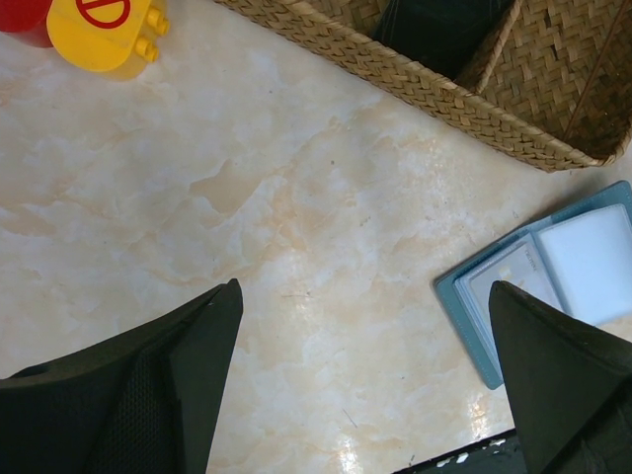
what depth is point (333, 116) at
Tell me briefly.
Point (333, 116) appears at a camera distance of 10.7 in.
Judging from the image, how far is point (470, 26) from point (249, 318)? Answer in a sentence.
The real-world distance between point (470, 26) and point (249, 318) is approximately 8.7 in.
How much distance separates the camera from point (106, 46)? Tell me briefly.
The camera's distance to point (106, 46) comes out to 8.8 in.
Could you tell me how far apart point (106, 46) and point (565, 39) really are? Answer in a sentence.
The vector from point (106, 46) to point (565, 39) has a length of 11.2 in.
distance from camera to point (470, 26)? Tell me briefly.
Point (470, 26) appears at a camera distance of 8.7 in.
